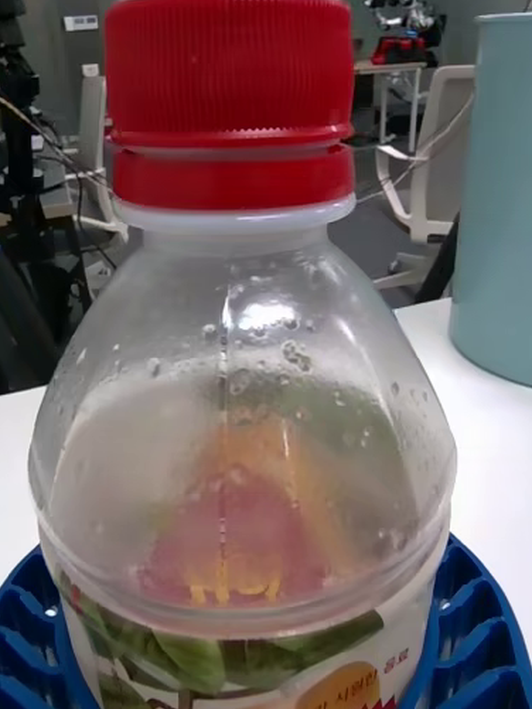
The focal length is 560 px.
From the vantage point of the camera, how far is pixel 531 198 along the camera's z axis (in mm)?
325

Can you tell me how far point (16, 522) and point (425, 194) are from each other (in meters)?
1.898

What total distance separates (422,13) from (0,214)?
18.219ft

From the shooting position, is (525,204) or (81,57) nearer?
(525,204)

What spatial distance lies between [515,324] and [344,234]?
122.72 inches

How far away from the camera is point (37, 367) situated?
2.070 feet

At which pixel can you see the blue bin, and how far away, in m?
(527, 193), 0.324 m

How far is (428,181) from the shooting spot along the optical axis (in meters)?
1.910

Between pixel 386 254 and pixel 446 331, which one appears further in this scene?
pixel 386 254

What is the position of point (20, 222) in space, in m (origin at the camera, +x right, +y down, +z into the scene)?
(-0.313, -0.168, 0.693)

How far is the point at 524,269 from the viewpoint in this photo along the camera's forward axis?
13.65 inches

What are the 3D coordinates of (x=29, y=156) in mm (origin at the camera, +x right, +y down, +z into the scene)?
(-284, -237, 648)

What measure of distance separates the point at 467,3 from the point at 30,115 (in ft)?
25.767

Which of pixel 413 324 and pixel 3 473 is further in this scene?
pixel 413 324

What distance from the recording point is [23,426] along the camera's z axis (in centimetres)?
36.7

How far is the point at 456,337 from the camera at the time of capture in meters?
0.423

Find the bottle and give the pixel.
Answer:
(242,449)

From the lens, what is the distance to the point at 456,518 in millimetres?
285

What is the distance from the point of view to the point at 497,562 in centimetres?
26.0
